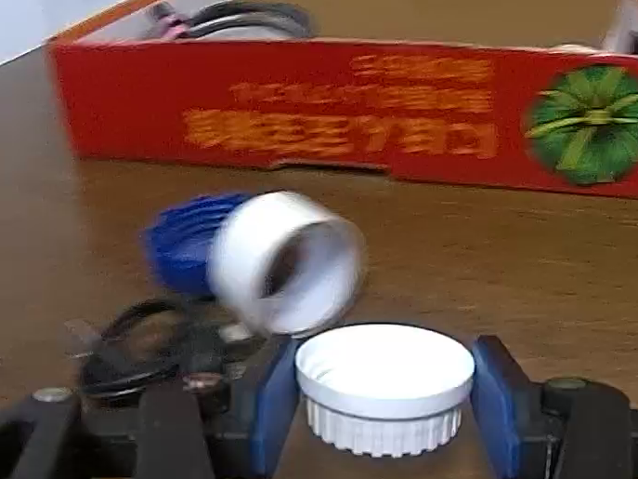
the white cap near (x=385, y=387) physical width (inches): 1.2
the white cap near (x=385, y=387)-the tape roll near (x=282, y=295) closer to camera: white cap
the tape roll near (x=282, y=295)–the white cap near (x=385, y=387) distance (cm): 12.2
